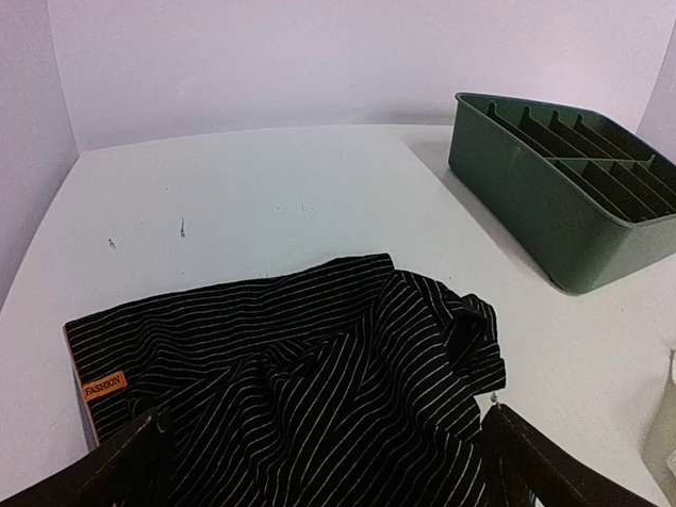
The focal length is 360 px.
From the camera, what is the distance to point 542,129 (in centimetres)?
36.6

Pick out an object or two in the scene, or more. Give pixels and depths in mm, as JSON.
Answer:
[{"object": "rumpled black fine-striped cloth garment", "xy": [297, 393], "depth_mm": 160}]

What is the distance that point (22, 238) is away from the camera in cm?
25.4

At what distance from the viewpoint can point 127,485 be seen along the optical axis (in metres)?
0.066

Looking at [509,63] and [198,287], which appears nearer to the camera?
[198,287]

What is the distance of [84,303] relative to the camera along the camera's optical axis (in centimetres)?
21.2

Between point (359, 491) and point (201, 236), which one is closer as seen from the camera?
point (359, 491)

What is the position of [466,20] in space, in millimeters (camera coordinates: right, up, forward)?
(180, 318, 407)

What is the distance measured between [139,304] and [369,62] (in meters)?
0.391

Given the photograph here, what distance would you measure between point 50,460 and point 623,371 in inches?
14.71

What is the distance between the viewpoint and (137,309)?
199mm

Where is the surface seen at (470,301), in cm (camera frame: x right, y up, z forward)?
(8.1, -3.0, 21.1)

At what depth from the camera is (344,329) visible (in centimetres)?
21.3

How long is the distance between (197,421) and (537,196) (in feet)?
0.932

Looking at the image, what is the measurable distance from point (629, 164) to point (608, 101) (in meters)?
0.372

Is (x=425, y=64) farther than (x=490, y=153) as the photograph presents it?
Yes

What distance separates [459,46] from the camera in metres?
0.432

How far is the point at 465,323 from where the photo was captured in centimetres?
19.3
